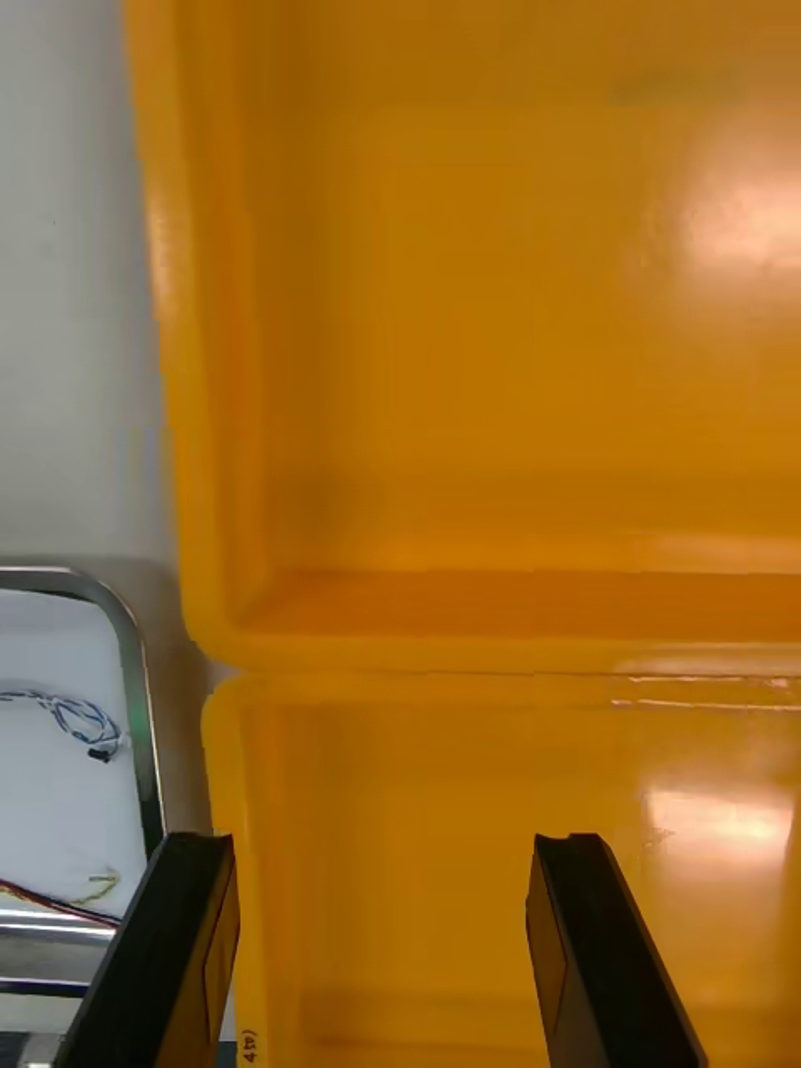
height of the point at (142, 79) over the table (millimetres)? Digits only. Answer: 70
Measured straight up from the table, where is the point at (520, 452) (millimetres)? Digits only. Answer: 0
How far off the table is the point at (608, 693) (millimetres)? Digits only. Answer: 66
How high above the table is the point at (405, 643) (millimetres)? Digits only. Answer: 66
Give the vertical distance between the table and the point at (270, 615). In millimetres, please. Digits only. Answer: 49
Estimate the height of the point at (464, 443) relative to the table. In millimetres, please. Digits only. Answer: 0
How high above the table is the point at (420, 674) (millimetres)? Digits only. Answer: 64
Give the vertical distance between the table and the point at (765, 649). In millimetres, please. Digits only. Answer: 66
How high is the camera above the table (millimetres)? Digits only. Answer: 304
